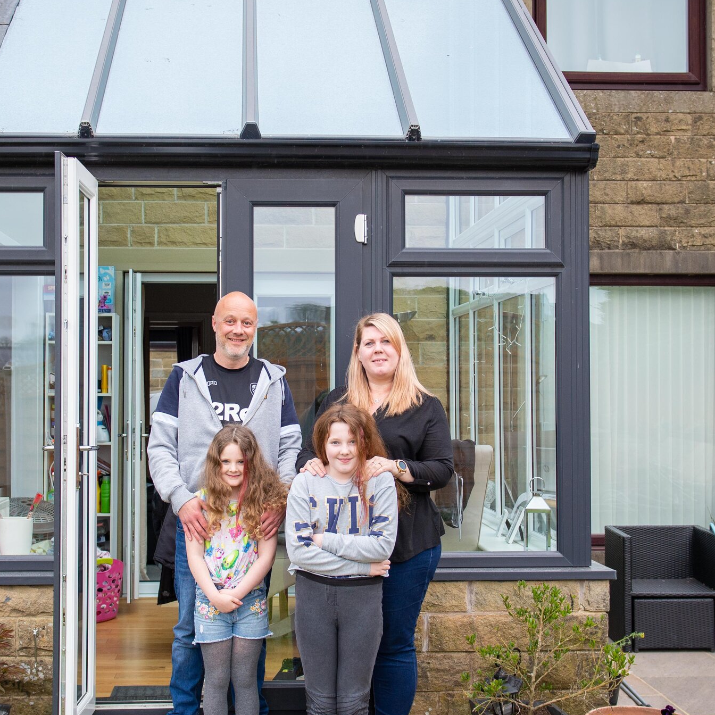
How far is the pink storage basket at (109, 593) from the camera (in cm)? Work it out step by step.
Opposite edges: (109, 556), (103, 622)
True size ≈ 41.5 cm
Apparent size = √((109 − 103)² + (622 − 556)²) = 66 px
Focal length ≈ 880 px
Distance from the camera = focal length × true size / apparent size = 880 × 41.5 / 66 = 553.3 cm
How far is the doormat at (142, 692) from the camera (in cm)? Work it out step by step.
Opposite edges: (106, 699), (171, 699)
True size ≈ 29.3 cm
Apparent size = 171 − 106 = 65 px
Distance from the camera = focal length × true size / apparent size = 880 × 29.3 / 65 = 396.7 cm
